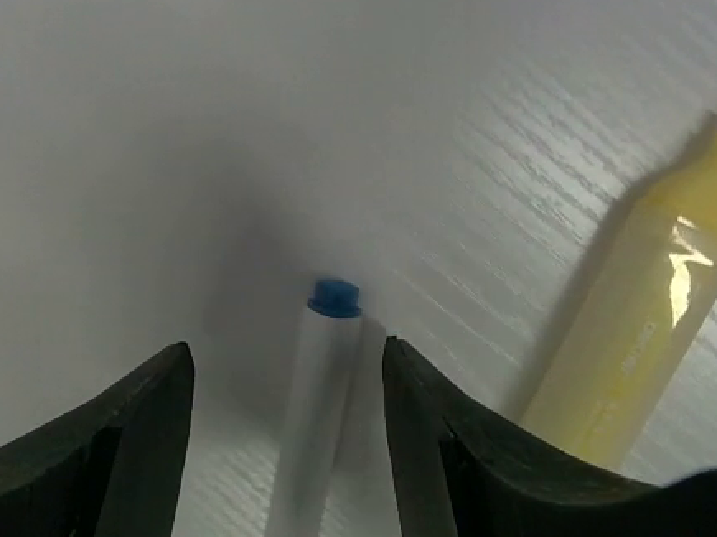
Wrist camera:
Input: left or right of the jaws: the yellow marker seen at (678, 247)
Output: right
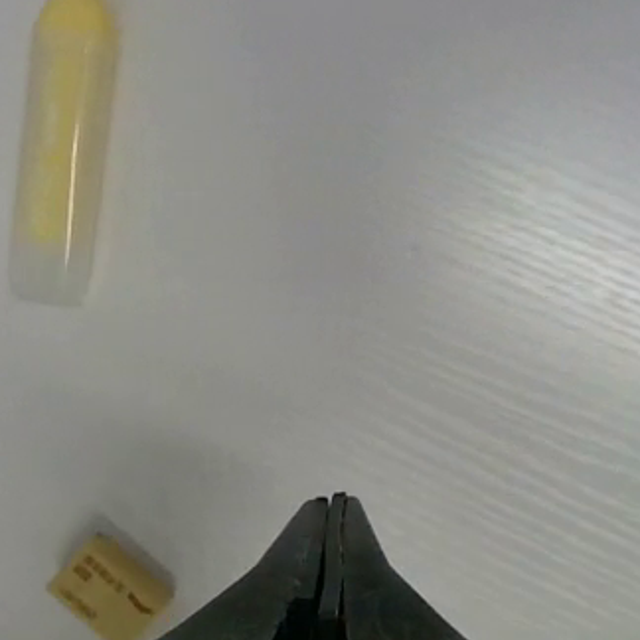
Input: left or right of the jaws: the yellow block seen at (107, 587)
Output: left
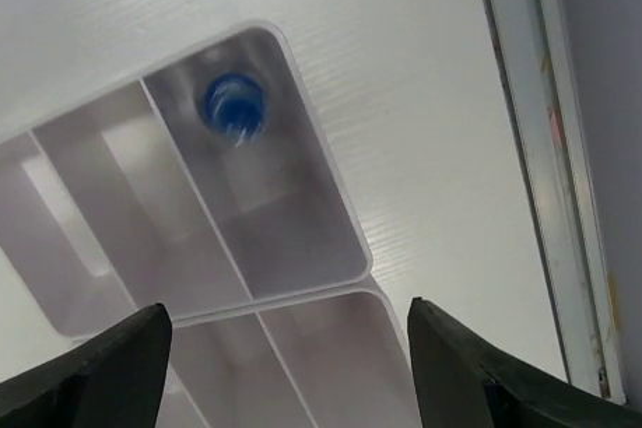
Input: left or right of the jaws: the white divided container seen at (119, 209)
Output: left
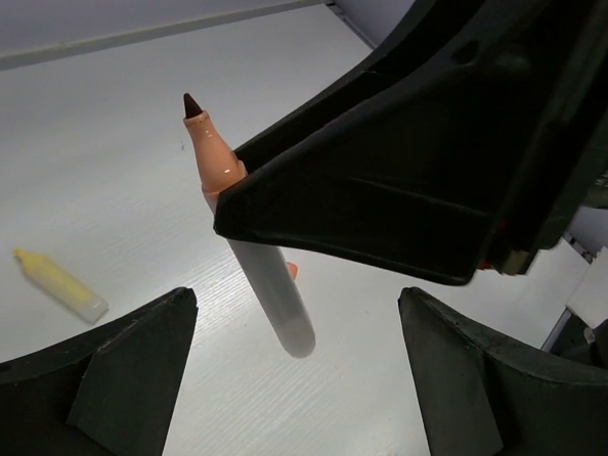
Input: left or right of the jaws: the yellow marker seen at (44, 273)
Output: left
